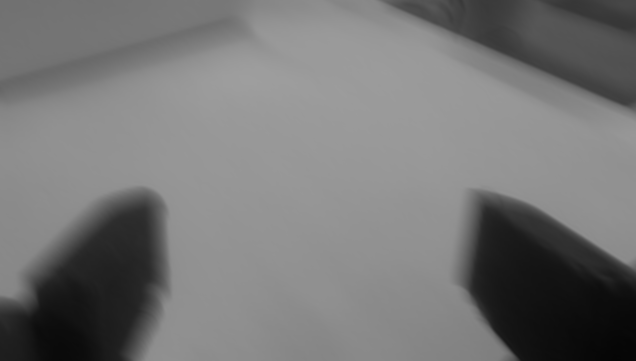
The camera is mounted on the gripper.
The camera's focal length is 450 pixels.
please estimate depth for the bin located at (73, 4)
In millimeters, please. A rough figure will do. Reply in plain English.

The camera is 322 mm from the bin located at (73, 4).

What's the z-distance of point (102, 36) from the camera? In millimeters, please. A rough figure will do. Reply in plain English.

It's roughly 349 mm from the lens.

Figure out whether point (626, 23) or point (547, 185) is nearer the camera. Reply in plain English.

That's point (547, 185).

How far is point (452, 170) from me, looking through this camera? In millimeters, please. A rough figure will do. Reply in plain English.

Roughly 312 mm from the viewpoint.

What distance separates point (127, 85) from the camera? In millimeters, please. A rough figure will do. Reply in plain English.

Maybe 348 mm.

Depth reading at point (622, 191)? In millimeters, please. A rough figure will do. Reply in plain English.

It's 312 mm away.

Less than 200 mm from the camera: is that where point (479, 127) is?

no

